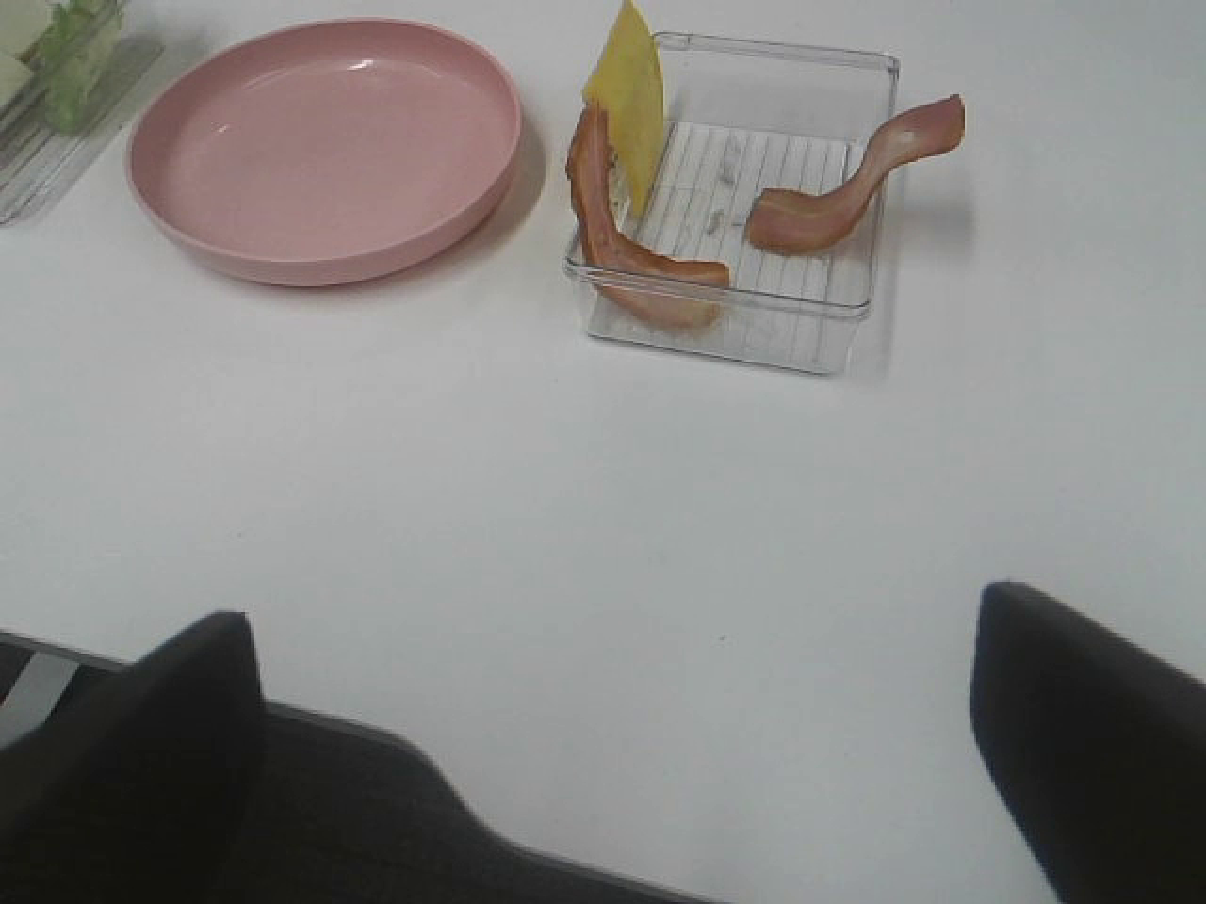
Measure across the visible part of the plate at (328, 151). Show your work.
Physical size ≈ 19.4 cm
Edge pixels: (135, 192), (521, 115)
Size in the image = √((521 − 135)² + (192 − 115)²) = 394 px
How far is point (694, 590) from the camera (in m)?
0.359
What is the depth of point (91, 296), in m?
0.464
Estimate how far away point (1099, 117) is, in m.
0.520
